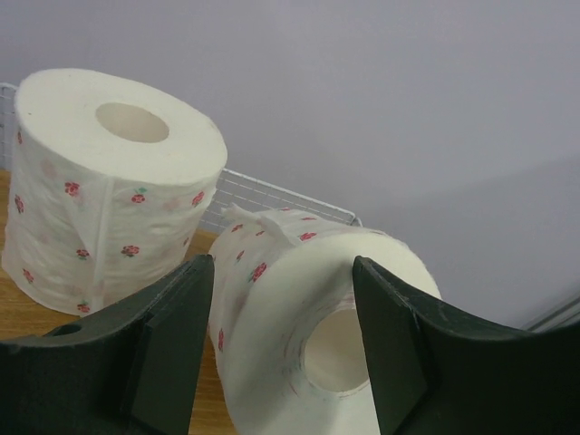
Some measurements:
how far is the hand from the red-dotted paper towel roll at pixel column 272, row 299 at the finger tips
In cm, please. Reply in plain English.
The straight-line distance between the gripper tips and the red-dotted paper towel roll at pixel column 272, row 299 is 1.6 centimetres.

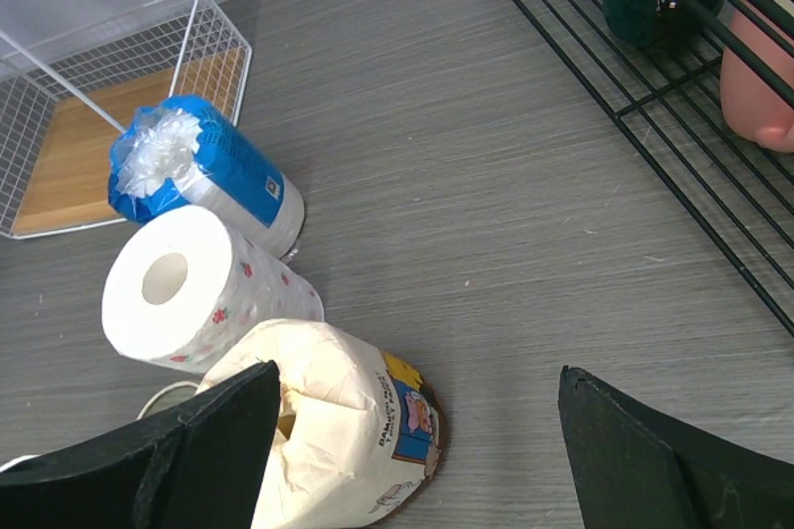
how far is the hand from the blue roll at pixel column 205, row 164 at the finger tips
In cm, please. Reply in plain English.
The straight-line distance between the gripper tips and the blue roll at pixel column 205, row 164 is 29.3 centimetres.

